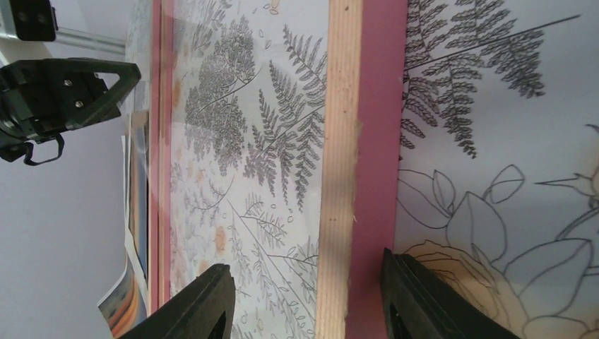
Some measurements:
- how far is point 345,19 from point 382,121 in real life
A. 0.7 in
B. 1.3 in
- B. 1.3 in
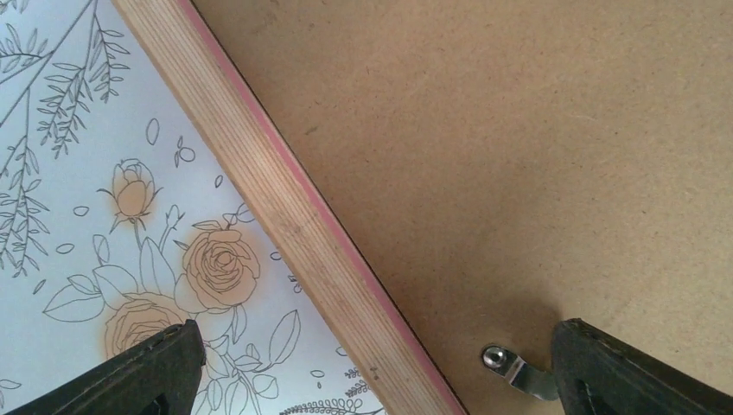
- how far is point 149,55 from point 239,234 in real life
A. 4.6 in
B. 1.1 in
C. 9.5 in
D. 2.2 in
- D. 2.2 in
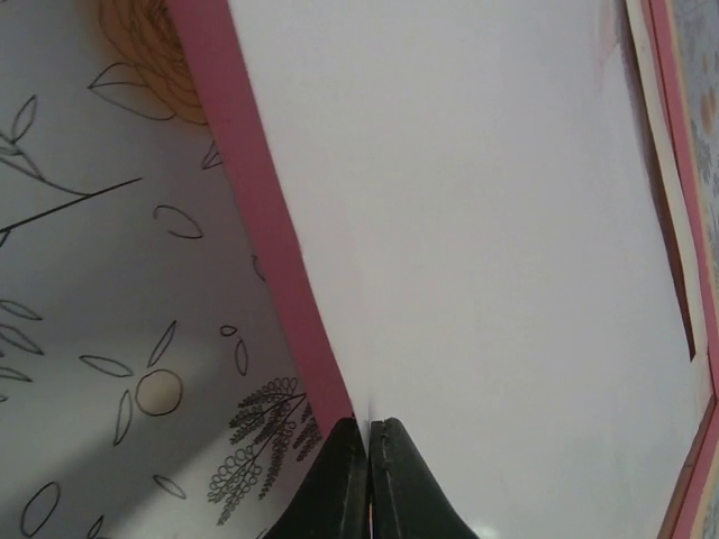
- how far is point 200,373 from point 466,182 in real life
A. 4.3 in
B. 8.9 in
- A. 4.3 in
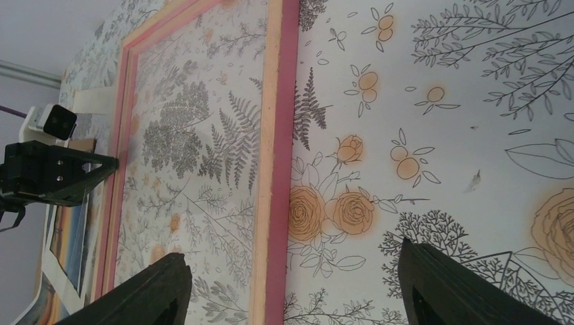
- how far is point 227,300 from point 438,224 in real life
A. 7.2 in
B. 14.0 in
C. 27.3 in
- A. 7.2 in
